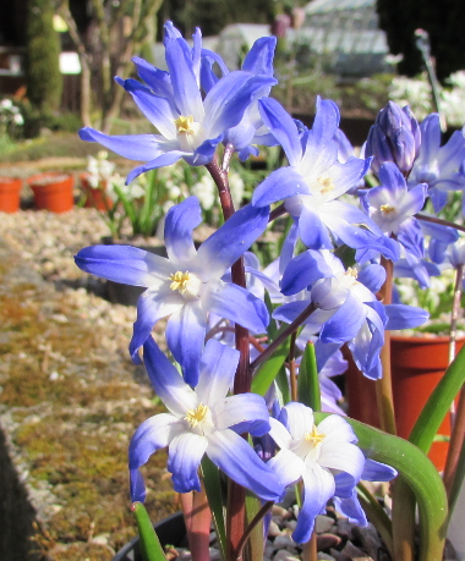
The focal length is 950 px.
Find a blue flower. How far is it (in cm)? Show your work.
Location: (185, 280)
Endpoints: (85, 270), (263, 229)
Size in the image = √((263 - 85)² + (270 - 229)²) = 183 px
Actual size ≈ 3.2 cm
Distance from the camera = focal length × actual size / size in the image = 950 × 3.2 / 183 = 16.6 cm
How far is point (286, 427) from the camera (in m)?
0.179
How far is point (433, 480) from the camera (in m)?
0.197
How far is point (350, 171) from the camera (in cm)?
17.8
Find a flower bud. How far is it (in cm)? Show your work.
Location: (394, 138)
Endpoints: (377, 172), (398, 105)
Size in the image = √((398 - 377)² + (172 - 105)²) = 70 px
Actual size ≈ 1.5 cm
Distance from the camera = focal length × actual size / size in the image = 950 × 1.5 / 70 = 20.4 cm
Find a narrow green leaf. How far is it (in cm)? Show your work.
Location: (308, 379)
Endpoints: (307, 342), (313, 410)
Size in the image = √((313 - 307)² + (410 - 342)²) = 68 px
Actual size ≈ 1.4 cm
Distance from the camera = focal length × actual size / size in the image = 950 × 1.4 / 68 = 19.6 cm
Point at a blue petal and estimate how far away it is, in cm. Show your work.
Location: (122, 264)
Endpoints: (75, 257), (170, 271)
Size in the image = √((170 - 75)² + (271 - 257)²) = 96 px
Actual size ≈ 1.7 cm
Distance from the camera = focal length × actual size / size in the image = 950 × 1.7 / 96 = 16.8 cm
